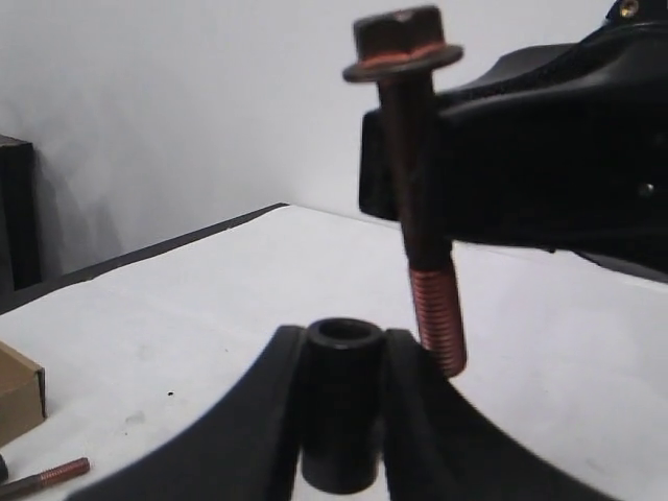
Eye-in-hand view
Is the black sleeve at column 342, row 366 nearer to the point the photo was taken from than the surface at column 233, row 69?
Yes
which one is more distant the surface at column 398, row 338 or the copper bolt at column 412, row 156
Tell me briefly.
It would be the surface at column 398, row 338.
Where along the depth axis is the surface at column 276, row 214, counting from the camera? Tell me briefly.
Somewhere near 846 millimeters.
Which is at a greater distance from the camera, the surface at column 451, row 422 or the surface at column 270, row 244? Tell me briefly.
It would be the surface at column 270, row 244.
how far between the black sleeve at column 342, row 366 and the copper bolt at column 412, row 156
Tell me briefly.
44 millimeters
